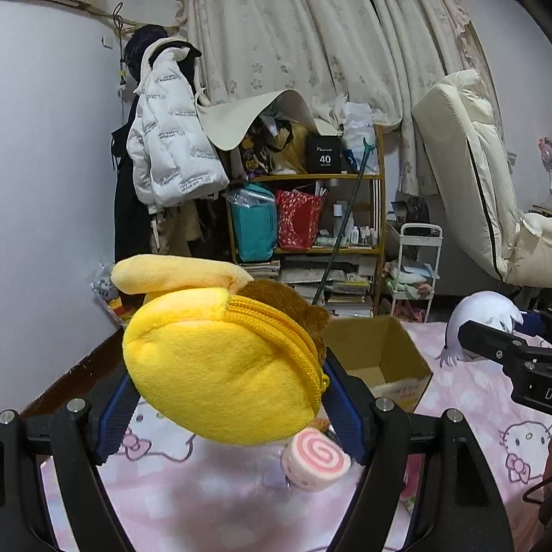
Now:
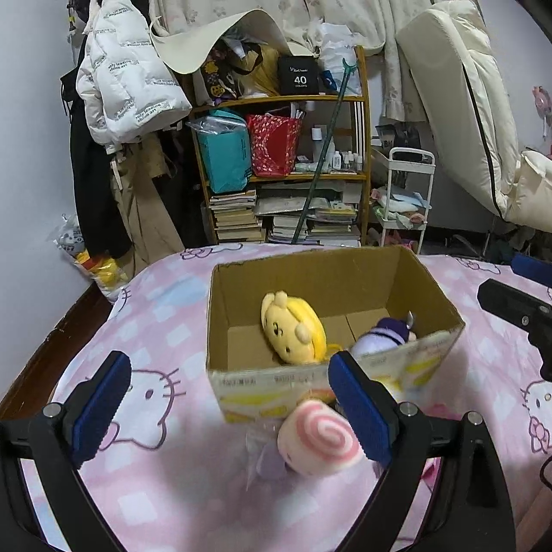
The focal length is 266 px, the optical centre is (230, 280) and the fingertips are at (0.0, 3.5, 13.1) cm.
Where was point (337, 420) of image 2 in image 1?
[328, 443]
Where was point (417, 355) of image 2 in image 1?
[393, 395]
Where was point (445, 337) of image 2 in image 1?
[415, 383]
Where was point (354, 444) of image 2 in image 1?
[340, 459]
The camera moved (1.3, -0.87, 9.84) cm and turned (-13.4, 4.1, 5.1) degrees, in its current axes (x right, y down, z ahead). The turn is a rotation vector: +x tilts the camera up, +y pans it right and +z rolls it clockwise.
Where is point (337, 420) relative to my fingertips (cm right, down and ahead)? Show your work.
Same point in image 1: (328, 443)
Lens distortion: too large to triangulate
Depth ≈ 19.9 cm
Right of the camera ≈ 9.6 cm
Down from the camera ≈ 12.5 cm
Offset = (right, down, depth) - fingertips = (9.6, 12.5, 19.9) - (0.0, 3.5, 13.1) = (9.6, 9.0, 6.8) cm
If I closed now, would that point be between the fingertips? no
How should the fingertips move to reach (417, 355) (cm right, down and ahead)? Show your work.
Same point in image 1: (393, 395)
Lens distortion: significant, but it mostly cancels in the depth
Without the rotation = (393, 395) rotated by (13.4, -4.1, -5.1) degrees = (365, 312)
Parallax in x = 365 - 417 = -52 px
Pixels from centre = 365 - 230 = 135 px
Depth = (focal length * move right - pixels from centre * move ahead) / parallax = (266 * 1.3 - 135 * 9.84) / (-52) = (345.8 - 1328.4) / (-52) = -982.6 / (-52) = 18.9 cm
Right of the camera ≈ 16.8 cm
Down from the camera ≈ 6.7 cm
Offset = (right, down, depth) - fingertips = (16.8, 6.7, 18.9) - (0.0, 3.5, 13.1) = (16.8, 3.2, 5.8) cm
If I closed now, would that point be between the fingertips? no
